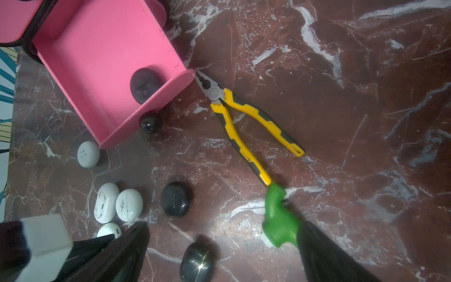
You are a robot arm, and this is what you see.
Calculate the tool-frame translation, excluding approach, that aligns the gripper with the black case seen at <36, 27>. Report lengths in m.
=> Left: 0.239 metres and up: 0.116 metres
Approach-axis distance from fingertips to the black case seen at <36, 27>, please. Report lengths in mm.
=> Approximately 175 millimetres
